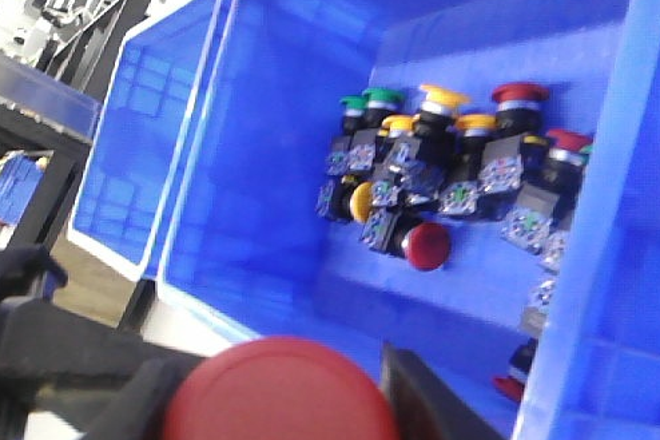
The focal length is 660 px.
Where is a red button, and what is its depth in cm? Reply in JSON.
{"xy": [429, 245], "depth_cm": 50.3}
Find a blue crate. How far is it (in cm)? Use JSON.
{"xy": [159, 82], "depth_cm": 101.8}
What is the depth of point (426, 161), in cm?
48.8
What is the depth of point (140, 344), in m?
0.17
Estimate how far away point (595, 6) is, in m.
0.45
